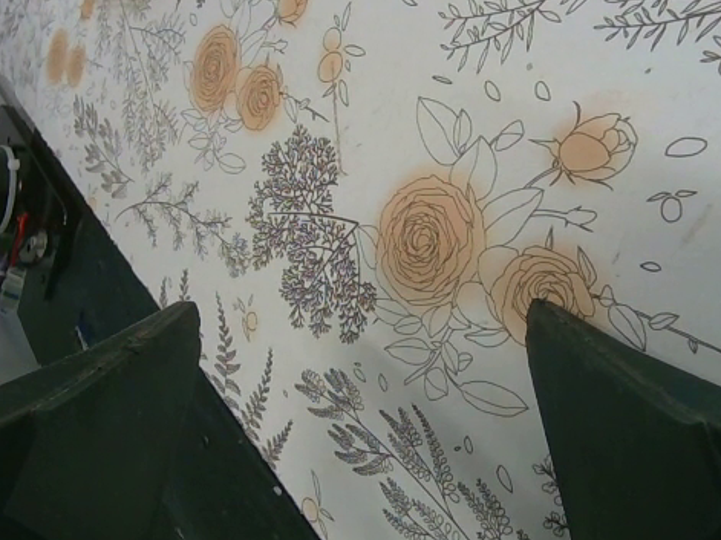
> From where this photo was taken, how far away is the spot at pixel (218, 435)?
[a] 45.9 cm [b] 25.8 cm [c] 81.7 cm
[b]
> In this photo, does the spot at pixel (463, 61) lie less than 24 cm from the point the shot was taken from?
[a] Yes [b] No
[a]
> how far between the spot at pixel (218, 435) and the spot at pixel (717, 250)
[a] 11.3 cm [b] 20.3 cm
[b]
